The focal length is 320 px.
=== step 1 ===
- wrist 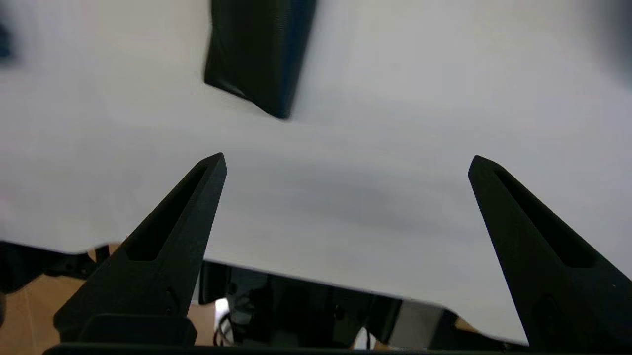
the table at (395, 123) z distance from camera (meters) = 0.285
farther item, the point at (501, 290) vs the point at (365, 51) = point at (501, 290)
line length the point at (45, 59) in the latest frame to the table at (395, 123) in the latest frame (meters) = 0.324
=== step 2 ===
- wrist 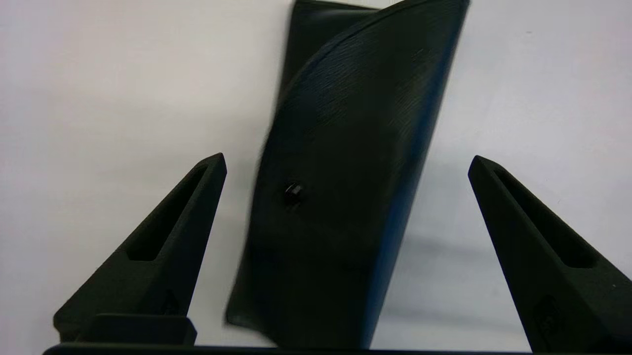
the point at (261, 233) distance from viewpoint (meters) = 0.155
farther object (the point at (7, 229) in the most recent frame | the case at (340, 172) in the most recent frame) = point at (7, 229) in the most recent frame
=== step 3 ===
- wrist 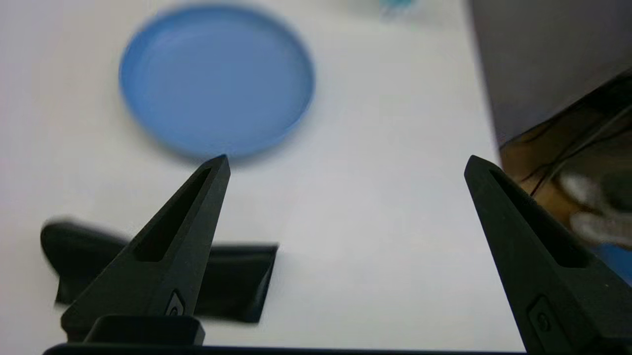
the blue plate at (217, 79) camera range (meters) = 0.367
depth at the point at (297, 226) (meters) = 0.319
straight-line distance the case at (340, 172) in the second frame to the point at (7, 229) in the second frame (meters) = 0.208
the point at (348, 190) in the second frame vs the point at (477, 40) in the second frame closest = point at (348, 190) in the second frame
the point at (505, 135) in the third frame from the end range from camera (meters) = 0.281
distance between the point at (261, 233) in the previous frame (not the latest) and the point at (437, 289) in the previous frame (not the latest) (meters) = 0.116
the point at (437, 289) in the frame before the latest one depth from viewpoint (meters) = 0.196
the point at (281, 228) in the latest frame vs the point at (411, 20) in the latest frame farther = point at (411, 20) in the latest frame
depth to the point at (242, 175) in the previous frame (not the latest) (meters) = 0.191
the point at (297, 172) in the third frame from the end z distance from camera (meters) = 0.302
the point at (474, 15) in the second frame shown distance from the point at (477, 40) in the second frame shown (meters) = 0.014
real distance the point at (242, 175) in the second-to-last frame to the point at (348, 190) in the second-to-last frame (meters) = 0.076
